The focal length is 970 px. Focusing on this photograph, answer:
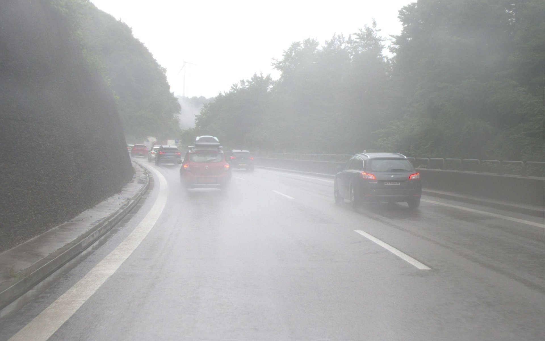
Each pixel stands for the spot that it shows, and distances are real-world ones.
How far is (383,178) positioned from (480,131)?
32.4m

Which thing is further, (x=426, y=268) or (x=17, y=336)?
(x=426, y=268)

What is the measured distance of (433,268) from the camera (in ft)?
41.2

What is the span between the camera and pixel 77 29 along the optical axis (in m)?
27.7

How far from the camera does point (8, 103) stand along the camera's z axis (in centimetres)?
1533

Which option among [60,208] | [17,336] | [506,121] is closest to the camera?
[17,336]

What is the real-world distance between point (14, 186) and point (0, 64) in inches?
96.6

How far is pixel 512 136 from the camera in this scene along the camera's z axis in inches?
2078

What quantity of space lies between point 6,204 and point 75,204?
17.6ft

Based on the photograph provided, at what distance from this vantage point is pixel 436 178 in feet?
78.7

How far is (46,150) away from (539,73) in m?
43.3

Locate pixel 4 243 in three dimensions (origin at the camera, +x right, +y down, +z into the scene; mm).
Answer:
(-3394, 976, 12420)

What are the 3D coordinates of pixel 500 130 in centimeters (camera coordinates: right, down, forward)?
(1273, -200, 5397)

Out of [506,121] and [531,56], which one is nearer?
[531,56]

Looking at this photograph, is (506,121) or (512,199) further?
(506,121)

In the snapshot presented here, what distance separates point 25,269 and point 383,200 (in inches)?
562

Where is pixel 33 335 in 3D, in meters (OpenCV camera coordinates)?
(-1.96, 1.38, 8.01)

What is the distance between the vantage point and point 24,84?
663 inches

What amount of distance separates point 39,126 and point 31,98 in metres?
0.50

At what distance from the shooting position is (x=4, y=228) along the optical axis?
12.5m

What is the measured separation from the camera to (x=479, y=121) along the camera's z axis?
177ft

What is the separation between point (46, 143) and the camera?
17442 mm

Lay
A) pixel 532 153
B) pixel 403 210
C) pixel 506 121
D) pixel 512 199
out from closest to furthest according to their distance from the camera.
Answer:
pixel 403 210, pixel 512 199, pixel 532 153, pixel 506 121
